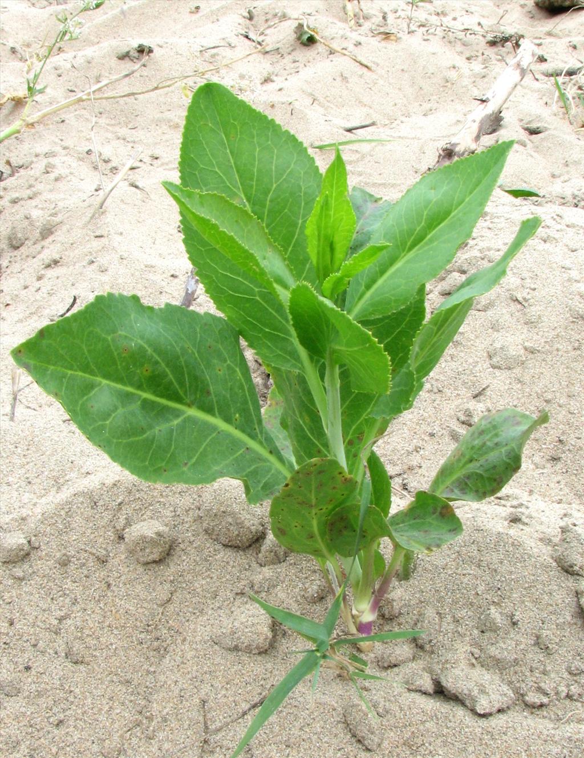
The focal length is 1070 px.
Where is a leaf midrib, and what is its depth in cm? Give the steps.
Pixel: (179, 408)
Edges: (29, 362), (289, 471)
Apparent span = √((289 − 29)² + (471 − 362)²) = 282 px
Actual span ≈ 11.1 cm
Depth = focal length × actual span ÷ apparent span = 1070 × 11.1 ÷ 282 = 42.1 cm
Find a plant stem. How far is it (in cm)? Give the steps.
Pixel: (333, 410)
Edges: (329, 349), (344, 468)
Apparent span = √((344 − 329)² + (468 − 349)²) = 120 px
Actual span ≈ 4.7 cm
Depth = focal length × actual span ÷ apparent span = 1070 × 4.7 ÷ 120 = 41.9 cm
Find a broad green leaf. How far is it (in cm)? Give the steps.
Pixel: (158, 392)
Edges: (44, 328), (287, 471)
Apparent span = √((287 − 44)² + (471 − 328)²) = 282 px
Actual span ≈ 10.8 cm
Depth = focal length × actual span ÷ apparent span = 1070 × 10.8 ÷ 282 = 41.0 cm
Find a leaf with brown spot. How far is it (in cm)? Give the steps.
Pixel: (485, 456)
Edges: (441, 496), (544, 412)
Apparent span = √((544 − 441)² + (496 − 412)²) = 133 px
Actual span ≈ 5.5 cm
Depth = focal length × actual span ÷ apparent span = 1070 × 5.5 ÷ 133 = 44.2 cm
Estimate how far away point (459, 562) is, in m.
0.48
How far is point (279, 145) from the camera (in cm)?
42.6
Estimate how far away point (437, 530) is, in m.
0.42
